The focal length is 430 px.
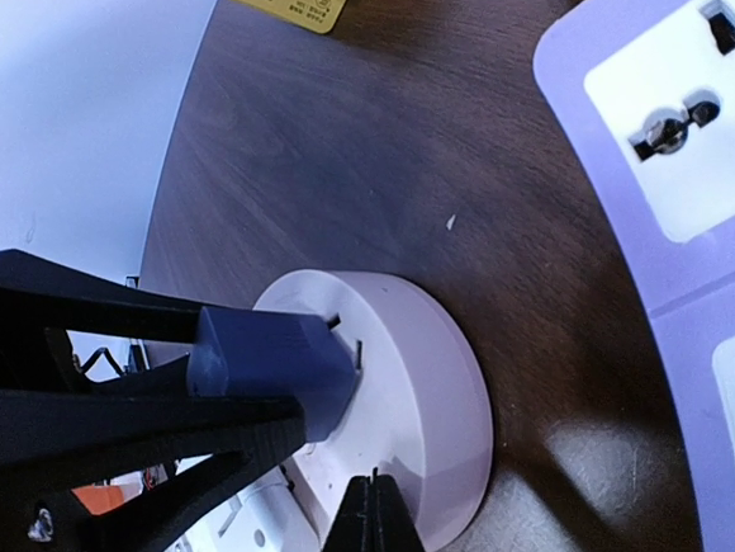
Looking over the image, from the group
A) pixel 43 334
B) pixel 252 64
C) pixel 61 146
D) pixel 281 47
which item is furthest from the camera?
pixel 61 146

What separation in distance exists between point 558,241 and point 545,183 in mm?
15

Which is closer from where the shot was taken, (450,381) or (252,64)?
(450,381)

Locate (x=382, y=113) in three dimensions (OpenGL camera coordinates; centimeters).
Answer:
(0.5, 6.0, -15.1)

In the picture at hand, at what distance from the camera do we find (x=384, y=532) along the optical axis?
6.8cm

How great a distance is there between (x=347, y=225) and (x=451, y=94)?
0.06 m

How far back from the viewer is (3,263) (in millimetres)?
82

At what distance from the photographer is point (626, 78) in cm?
5.8

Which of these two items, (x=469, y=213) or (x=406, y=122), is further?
(x=406, y=122)

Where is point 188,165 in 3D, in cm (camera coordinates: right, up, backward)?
(-15.1, 9.2, -33.2)

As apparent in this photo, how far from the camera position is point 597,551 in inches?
3.17

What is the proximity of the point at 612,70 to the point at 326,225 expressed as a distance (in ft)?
0.42

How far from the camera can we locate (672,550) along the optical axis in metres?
0.07

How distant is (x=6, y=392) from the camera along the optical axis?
0.179ft

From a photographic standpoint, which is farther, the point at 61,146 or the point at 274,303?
the point at 61,146

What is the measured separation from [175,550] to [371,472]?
0.36 meters

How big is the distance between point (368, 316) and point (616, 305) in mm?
60

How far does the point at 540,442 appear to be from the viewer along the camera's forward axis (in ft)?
0.32

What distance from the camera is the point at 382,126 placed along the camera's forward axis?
150mm

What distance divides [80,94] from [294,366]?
437mm

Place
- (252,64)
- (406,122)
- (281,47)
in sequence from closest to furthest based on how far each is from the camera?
(406,122)
(281,47)
(252,64)

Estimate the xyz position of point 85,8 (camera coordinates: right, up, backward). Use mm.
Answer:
(-282, 265, -306)

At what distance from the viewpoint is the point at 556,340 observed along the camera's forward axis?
0.319 feet
